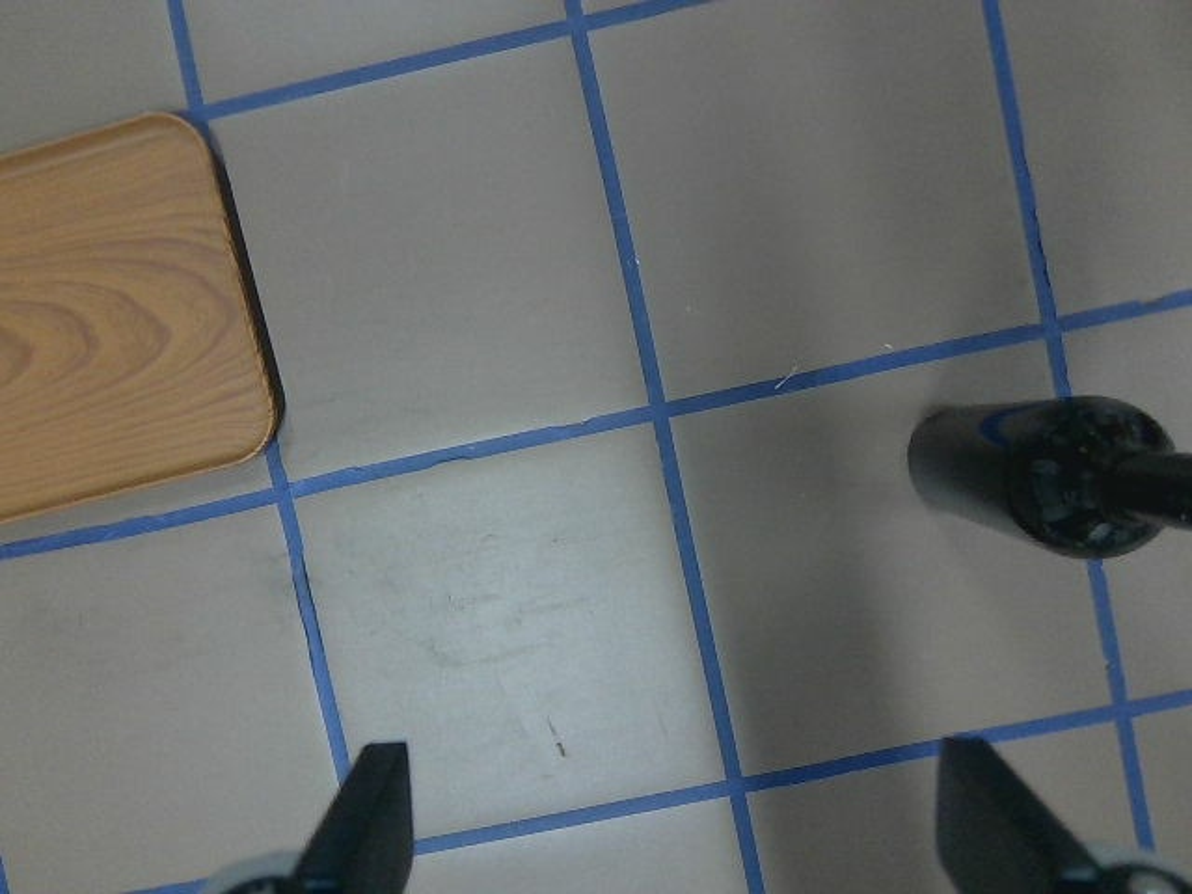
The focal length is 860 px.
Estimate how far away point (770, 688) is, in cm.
53.6
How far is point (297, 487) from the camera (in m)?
0.542
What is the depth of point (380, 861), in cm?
12.8
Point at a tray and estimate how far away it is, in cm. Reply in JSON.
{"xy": [112, 317], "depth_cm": 53.8}
